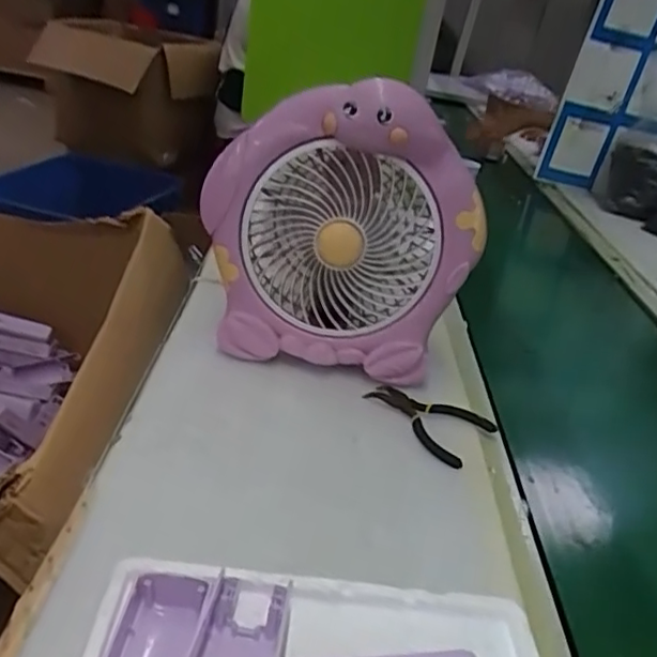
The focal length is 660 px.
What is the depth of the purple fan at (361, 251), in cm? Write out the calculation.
Edges: (373, 77), (375, 381)
Physical span ≈ 30.5 cm
Apparent span = √((375 - 373)² + (381 - 77)²) = 304 px
Distance from the camera = focal length × physical span / apparent span = 660 × 30.5 / 304 = 66.2 cm
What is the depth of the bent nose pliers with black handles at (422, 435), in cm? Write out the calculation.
Edges: (368, 392), (461, 468)
Physical span ≈ 11.2 cm
Apparent span = √((461 - 368)² + (468 - 392)²) = 120 px
Distance from the camera = focal length × physical span / apparent span = 660 × 11.2 / 120 = 61.6 cm
